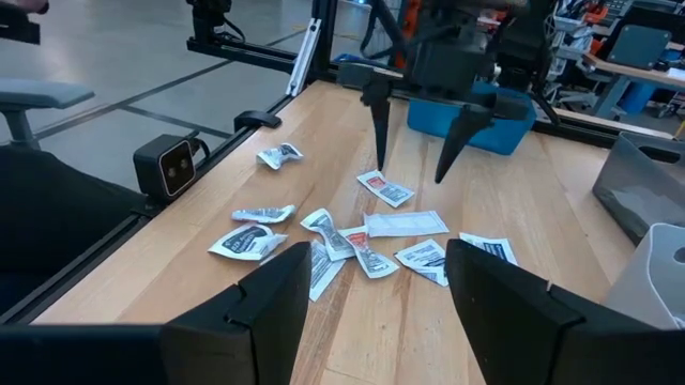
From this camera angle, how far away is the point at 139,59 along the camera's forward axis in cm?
270.5

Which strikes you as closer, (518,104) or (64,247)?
(518,104)

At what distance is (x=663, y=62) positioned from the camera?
71.04 inches

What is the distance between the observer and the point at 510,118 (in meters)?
0.326

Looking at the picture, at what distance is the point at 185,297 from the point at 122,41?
3.553 metres

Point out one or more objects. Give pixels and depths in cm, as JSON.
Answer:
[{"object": "packet", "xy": [386, 189], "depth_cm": 39.7}]

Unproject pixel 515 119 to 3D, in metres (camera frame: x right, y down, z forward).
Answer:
(0.159, -0.068, 0.326)

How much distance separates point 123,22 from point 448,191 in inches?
162.72

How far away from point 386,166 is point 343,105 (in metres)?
0.190

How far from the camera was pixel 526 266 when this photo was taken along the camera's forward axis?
1.078ft

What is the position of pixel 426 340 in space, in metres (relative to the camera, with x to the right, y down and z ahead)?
(0.058, 0.106, 0.248)

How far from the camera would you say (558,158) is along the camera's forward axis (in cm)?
54.8

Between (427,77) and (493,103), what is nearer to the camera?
(427,77)

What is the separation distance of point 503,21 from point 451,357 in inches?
21.14

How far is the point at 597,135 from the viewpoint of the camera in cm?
61.0

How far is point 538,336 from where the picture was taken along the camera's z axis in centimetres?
6.3

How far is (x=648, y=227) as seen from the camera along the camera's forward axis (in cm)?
37.1

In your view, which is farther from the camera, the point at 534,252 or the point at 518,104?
the point at 534,252
